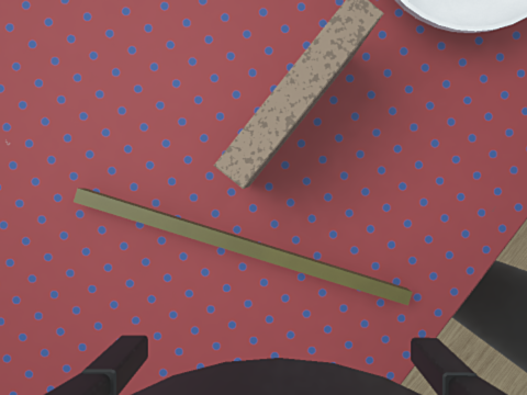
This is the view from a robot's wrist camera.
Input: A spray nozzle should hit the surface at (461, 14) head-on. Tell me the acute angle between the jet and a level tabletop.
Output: 53°
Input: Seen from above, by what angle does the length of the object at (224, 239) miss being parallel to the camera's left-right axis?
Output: 17°
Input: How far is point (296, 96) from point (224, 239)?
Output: 134 millimetres
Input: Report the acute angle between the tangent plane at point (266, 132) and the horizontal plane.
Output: 0°
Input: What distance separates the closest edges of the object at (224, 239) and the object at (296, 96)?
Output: 39 millimetres
